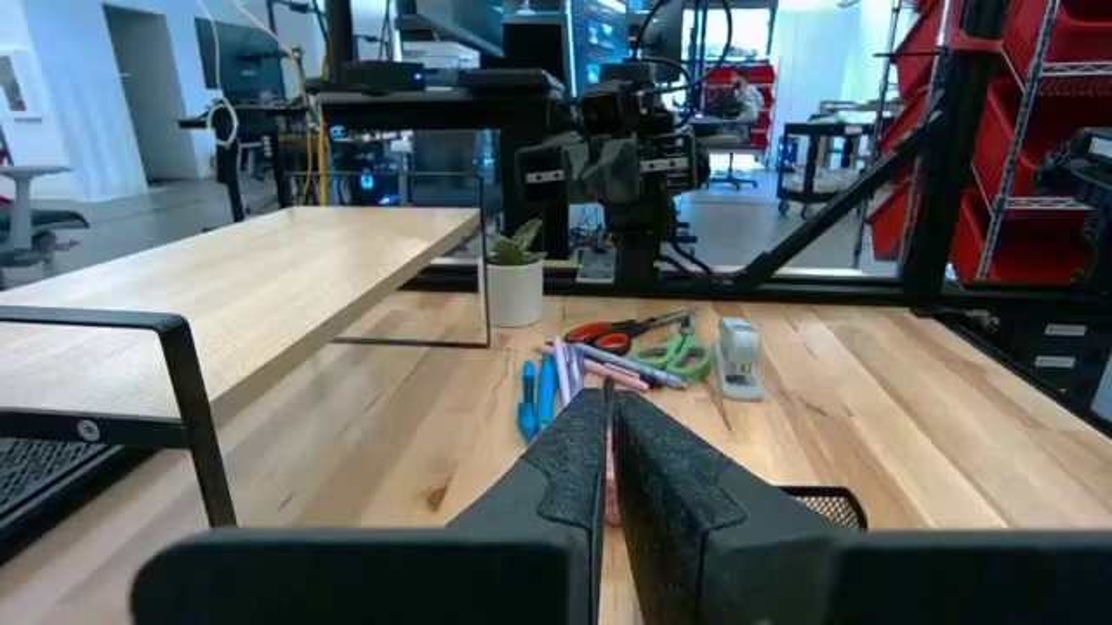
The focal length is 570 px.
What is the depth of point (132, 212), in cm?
418.6
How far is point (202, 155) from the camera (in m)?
4.868
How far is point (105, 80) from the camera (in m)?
4.304
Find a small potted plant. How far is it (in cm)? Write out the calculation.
Location: (515, 266)
Edges: (515, 233), (515, 325)
Apparent span = 325 - 233 = 92 px
Actual span: about 10.8 cm
Distance = focal length * actual span / apparent span = 570 * 10.8 / 92 = 66.9 cm
